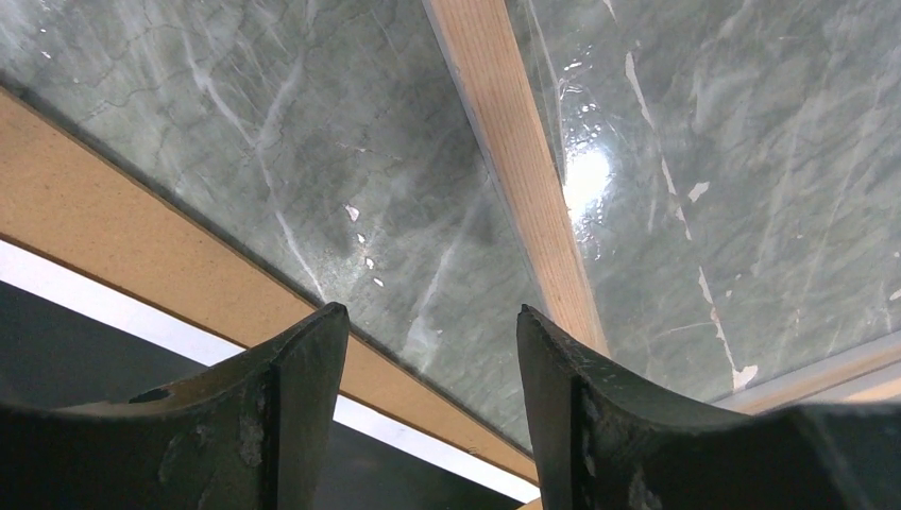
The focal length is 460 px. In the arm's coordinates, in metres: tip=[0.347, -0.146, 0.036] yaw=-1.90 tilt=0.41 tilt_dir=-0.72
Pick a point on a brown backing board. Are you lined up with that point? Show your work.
Brown backing board: pixel (80, 215)
Spot straight below the gripper: (422, 270)
Gap right in the image ≈ -0.103 m
Gap up in the image ≈ 0.032 m
Image right, in the arm's axes = (cos(yaw), sin(yaw)) = (cos(-1.90), sin(-1.90)) = (-0.323, -0.946)
Image up, in the arm's axes = (-sin(yaw), cos(yaw)) = (0.946, -0.323)
Move = gap right * image right + gap up * image up = -0.103 * (-0.323, -0.946) + 0.032 * (0.946, -0.323) = (0.064, 0.087) m
New position = tip + move = (0.347, -0.146) + (0.064, 0.087) = (0.411, -0.059) m
Length of the move = sqrt(0.064^2 + 0.087^2) = 0.108 m
Lined up (within 0.02 m)? 0.108 >= 0.02, so no
